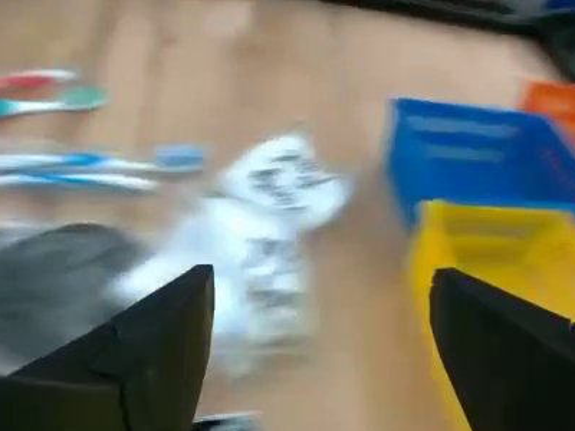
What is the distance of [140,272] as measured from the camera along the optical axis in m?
0.241

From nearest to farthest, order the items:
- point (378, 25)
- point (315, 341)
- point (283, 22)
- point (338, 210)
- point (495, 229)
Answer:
1. point (315, 341)
2. point (495, 229)
3. point (338, 210)
4. point (283, 22)
5. point (378, 25)

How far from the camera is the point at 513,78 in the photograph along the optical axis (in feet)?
1.843

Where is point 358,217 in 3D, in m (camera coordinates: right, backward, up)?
(0.054, -0.356, -0.001)

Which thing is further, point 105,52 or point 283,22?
point 283,22

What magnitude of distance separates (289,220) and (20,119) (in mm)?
214

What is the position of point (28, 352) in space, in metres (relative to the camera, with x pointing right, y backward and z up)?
(-0.133, -0.234, -0.070)

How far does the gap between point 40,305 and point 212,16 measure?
36.6 cm

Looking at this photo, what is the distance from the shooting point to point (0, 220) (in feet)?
0.920

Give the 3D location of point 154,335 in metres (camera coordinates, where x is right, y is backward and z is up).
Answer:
(-0.020, -0.069, -0.018)

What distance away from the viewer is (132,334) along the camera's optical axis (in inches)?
2.75

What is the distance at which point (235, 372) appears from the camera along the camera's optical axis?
25.6 centimetres

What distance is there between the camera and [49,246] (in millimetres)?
271

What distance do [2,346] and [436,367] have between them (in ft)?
0.801

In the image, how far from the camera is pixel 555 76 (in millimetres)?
590

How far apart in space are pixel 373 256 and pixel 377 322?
2.06 inches

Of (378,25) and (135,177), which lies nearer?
(135,177)

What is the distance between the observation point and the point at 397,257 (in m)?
0.339

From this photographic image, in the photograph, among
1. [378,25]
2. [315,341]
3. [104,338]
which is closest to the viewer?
[104,338]

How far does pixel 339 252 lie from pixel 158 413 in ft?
0.869

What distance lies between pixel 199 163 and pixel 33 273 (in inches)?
5.32

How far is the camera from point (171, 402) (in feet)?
0.249
